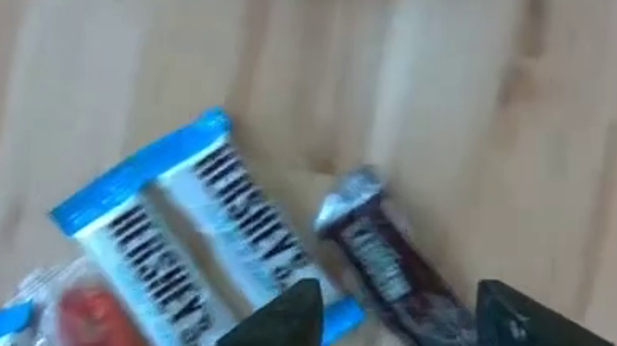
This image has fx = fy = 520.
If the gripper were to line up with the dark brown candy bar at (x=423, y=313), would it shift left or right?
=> Should be right.
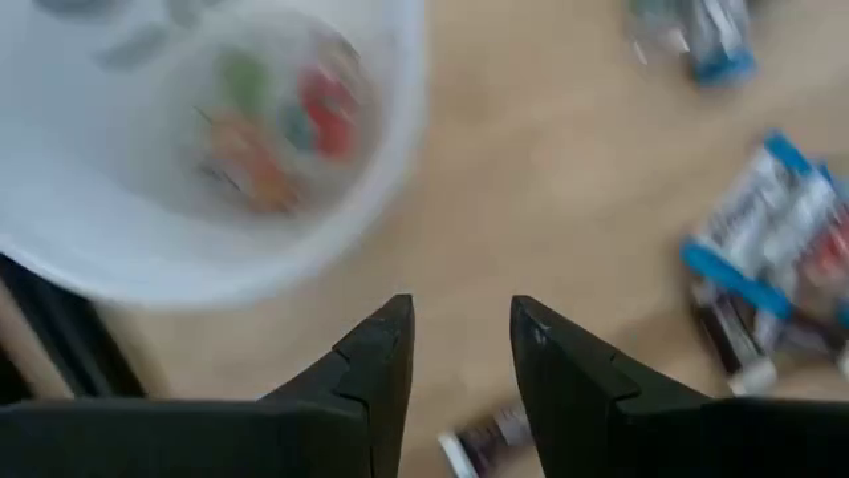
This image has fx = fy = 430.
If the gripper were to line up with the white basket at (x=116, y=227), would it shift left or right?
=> Should be left.
